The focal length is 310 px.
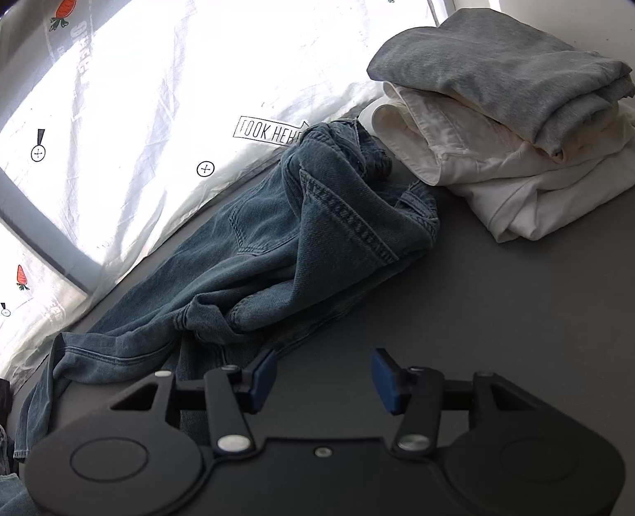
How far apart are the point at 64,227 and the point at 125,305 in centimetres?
18.4

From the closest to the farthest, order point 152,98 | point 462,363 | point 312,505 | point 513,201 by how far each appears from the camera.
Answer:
point 312,505 → point 462,363 → point 513,201 → point 152,98

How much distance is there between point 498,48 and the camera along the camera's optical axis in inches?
9.19

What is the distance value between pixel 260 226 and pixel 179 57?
27.6 centimetres

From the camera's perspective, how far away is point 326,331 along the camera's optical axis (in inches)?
9.93

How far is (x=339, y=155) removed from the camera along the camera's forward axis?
0.659ft

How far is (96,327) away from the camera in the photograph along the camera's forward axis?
0.394 m

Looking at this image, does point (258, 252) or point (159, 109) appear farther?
point (159, 109)

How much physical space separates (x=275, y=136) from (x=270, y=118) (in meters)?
0.031

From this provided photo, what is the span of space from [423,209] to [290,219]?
12.7 cm

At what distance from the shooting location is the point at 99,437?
46mm

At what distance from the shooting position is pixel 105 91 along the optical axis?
0.984ft

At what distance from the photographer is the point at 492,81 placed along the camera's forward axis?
0.194 m

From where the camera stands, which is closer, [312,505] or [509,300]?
[312,505]

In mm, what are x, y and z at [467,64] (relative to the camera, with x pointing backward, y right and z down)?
(-211, 131, -176)

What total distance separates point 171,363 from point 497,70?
41.9 cm

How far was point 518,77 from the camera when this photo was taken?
181mm

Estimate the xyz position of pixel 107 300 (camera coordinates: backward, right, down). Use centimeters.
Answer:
(-45.2, -37.4, 6.9)

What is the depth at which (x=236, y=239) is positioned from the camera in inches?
14.02

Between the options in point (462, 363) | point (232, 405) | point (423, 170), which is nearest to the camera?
point (232, 405)

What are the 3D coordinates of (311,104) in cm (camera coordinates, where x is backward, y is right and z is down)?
(-45.9, -1.1, -25.2)

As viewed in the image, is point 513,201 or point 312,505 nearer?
point 312,505

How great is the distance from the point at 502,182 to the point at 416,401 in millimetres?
236
